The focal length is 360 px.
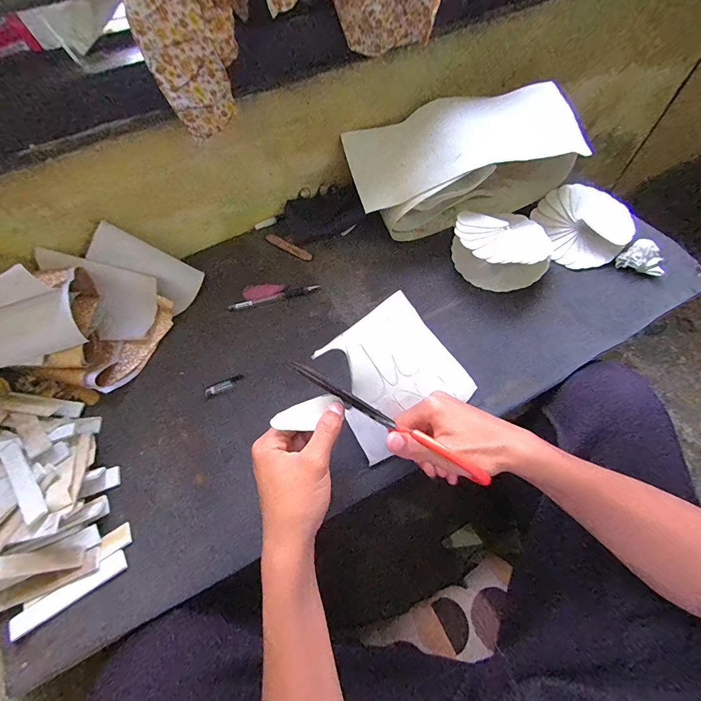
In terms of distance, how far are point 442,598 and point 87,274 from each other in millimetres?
679

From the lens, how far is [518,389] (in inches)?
17.75

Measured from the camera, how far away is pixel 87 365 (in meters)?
0.456

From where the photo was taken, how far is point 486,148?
50.7 cm

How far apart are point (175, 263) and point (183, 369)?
160 millimetres

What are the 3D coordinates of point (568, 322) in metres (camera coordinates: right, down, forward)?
(0.302, -0.040, 0.493)

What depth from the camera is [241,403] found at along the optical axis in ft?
1.504

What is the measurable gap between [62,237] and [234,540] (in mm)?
447

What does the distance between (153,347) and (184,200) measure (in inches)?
8.51

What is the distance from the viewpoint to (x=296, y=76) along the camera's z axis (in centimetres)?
46.6

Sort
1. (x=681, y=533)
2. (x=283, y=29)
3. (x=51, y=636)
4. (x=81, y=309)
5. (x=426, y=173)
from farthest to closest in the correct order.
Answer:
(x=426, y=173)
(x=81, y=309)
(x=283, y=29)
(x=51, y=636)
(x=681, y=533)

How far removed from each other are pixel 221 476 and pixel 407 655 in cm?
35.0

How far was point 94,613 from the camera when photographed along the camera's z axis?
0.350 m

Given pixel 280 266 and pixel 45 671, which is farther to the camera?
pixel 280 266

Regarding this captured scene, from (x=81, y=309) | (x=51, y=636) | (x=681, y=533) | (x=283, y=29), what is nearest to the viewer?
(x=681, y=533)

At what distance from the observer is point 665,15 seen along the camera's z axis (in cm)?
67.5

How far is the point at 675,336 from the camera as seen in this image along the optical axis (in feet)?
3.113

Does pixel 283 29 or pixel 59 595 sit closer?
pixel 59 595

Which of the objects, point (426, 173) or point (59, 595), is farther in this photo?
point (426, 173)

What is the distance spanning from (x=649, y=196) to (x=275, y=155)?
1212 millimetres

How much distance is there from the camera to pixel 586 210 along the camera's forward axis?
545 mm

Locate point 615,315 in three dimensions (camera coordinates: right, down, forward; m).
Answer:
(0.369, -0.049, 0.494)

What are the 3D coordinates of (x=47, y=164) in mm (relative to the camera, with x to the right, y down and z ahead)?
(-347, -213, 410)
